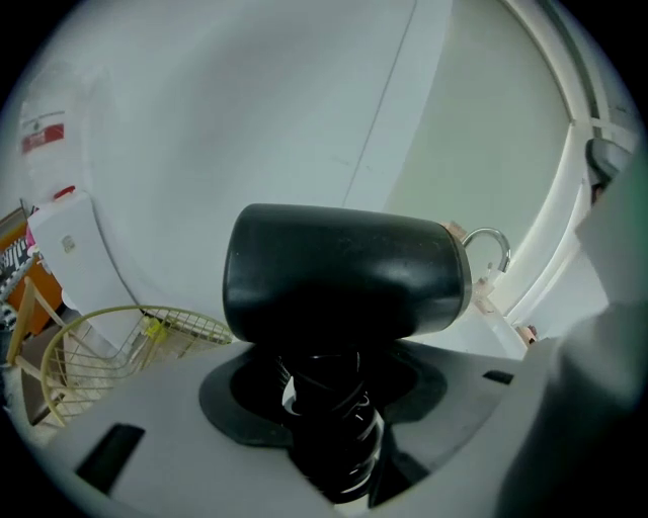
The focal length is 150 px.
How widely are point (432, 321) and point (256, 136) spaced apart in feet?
1.337

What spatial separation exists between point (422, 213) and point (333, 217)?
23.62 inches

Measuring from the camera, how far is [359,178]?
1.040 ft

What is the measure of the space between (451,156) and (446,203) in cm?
18.8

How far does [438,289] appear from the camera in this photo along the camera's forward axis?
2.83 inches

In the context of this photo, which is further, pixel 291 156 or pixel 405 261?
pixel 291 156

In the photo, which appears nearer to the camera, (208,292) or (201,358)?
(201,358)

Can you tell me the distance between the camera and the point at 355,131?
259 millimetres

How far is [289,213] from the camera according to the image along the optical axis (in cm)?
7.6

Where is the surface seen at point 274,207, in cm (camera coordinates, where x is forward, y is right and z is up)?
(8.0, -2.7, 2.8)

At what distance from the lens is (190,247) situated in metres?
0.389

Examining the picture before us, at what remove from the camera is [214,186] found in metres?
0.310

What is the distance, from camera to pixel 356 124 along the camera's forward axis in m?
0.252

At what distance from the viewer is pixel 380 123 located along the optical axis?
0.249 meters

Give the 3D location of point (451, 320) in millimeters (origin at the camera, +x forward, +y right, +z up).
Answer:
(80, 84, -40)

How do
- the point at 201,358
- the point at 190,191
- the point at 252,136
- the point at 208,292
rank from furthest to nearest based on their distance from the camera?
the point at 208,292, the point at 190,191, the point at 252,136, the point at 201,358

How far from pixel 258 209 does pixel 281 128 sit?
0.998ft

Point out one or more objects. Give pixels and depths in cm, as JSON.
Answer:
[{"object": "barrel", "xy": [344, 289], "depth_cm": 6.9}]
